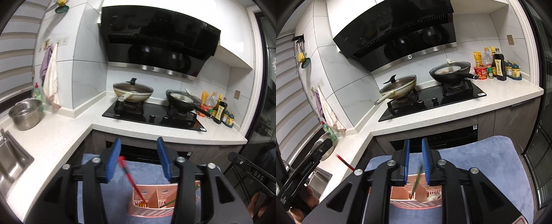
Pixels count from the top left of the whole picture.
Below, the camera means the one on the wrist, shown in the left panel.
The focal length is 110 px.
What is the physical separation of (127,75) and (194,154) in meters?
0.94

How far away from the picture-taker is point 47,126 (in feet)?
1.46

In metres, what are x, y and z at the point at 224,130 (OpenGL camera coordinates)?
(0.785, -0.173, -0.716)

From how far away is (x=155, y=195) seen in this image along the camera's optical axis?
0.22 metres

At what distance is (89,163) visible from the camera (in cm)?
7.1

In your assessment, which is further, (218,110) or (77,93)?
(218,110)

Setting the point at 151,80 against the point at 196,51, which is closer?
the point at 196,51

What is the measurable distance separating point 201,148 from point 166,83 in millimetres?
710

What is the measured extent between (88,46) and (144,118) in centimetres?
64.5

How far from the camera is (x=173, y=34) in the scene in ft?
1.85

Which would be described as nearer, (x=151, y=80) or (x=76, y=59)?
(x=76, y=59)

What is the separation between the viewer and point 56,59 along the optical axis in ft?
1.49

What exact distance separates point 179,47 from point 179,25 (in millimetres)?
221

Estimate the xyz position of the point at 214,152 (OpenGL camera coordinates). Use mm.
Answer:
(602, -319, -627)

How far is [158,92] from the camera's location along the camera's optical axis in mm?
1084

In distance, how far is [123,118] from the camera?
2.253ft

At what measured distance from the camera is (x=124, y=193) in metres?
0.29
